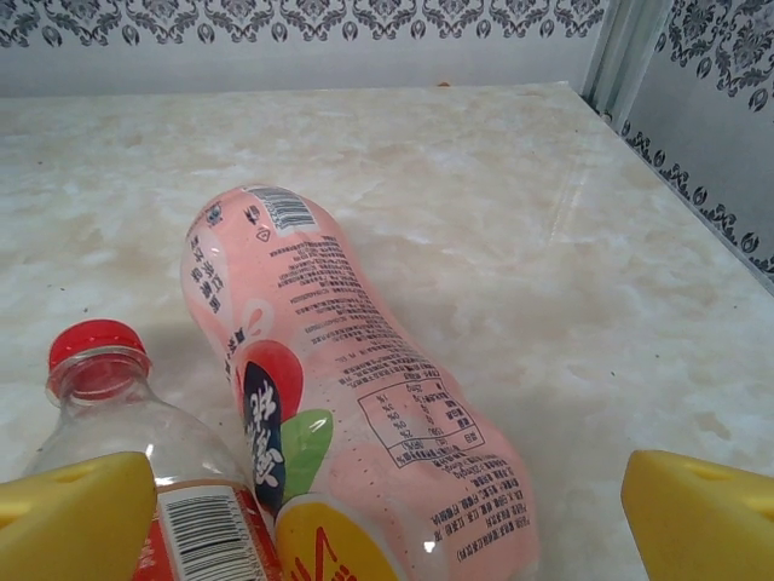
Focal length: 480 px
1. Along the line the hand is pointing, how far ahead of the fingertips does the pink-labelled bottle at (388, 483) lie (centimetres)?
0.9 cm.
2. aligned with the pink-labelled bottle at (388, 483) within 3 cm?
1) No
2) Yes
2
